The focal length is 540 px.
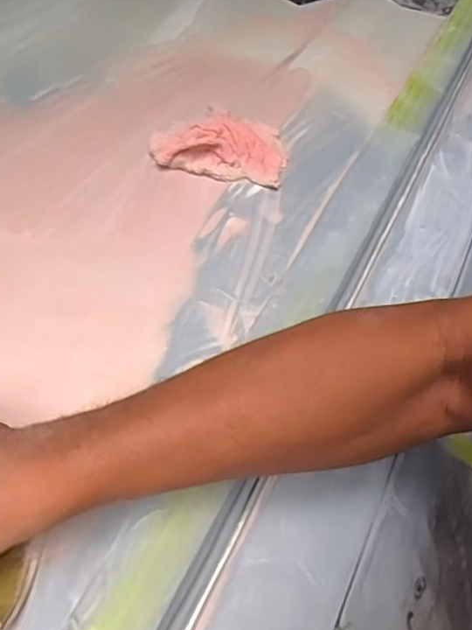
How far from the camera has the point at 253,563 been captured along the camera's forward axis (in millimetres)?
325

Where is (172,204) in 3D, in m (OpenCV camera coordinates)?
(-0.061, -0.107, 0.518)

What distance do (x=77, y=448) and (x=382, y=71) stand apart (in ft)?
2.040

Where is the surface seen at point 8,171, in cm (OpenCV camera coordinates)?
(-24.1, -15.3, 58.0)

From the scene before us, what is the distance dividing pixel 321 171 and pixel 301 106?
0.374 feet

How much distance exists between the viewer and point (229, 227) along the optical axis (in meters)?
0.486

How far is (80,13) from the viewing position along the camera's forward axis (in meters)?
0.880

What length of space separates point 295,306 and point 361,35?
0.498m

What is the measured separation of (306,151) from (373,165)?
0.088 meters

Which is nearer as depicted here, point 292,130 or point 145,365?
point 145,365

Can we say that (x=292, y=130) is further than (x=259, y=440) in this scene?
Yes

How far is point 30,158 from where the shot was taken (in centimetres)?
59.3

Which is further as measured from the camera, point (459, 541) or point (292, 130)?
point (292, 130)

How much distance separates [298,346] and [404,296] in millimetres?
198

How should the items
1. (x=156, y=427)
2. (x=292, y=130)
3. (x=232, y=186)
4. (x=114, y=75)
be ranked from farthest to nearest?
1. (x=114, y=75)
2. (x=292, y=130)
3. (x=232, y=186)
4. (x=156, y=427)

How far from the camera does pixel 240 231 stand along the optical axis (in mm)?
483

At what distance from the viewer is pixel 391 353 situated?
266mm

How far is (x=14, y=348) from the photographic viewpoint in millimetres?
436

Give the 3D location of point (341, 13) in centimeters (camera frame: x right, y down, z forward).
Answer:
(15.1, -43.4, 73.7)

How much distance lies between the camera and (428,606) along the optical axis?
1.314 feet

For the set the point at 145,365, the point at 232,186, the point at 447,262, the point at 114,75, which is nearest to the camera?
the point at 145,365

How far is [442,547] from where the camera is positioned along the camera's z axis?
45.0 centimetres

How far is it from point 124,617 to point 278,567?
0.088 metres
